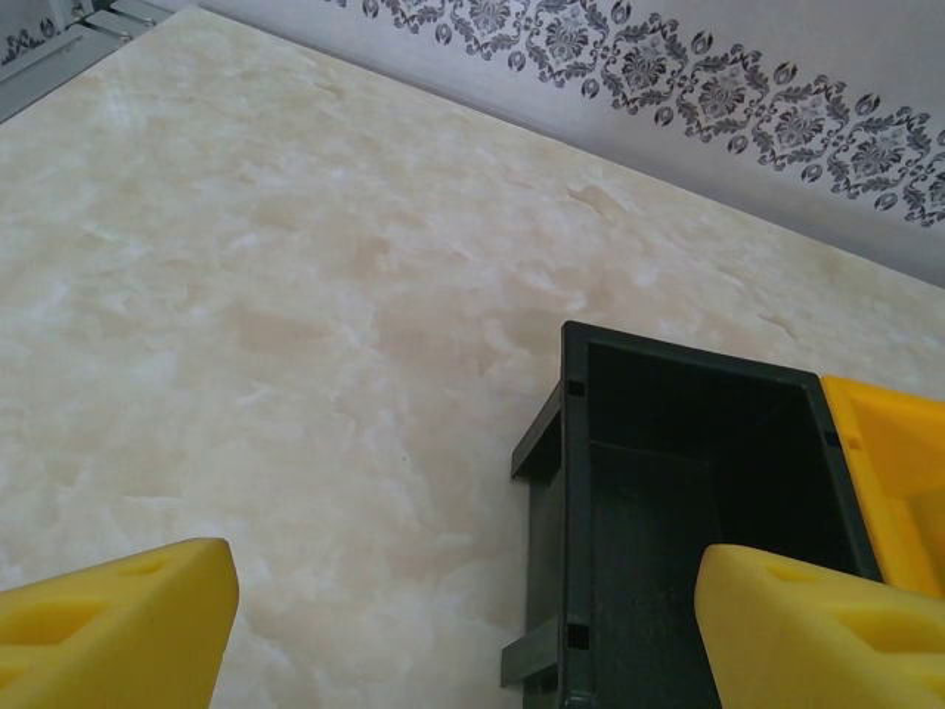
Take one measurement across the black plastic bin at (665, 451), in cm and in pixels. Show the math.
Actual span: about 13.0 cm
Edges: (530, 514), (865, 531)
Span in pixels = sqrt((865 - 530)^2 + (531 - 514)^2) = 335 px
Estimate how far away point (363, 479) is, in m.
0.270
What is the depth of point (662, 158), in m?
0.462
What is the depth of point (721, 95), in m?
0.415
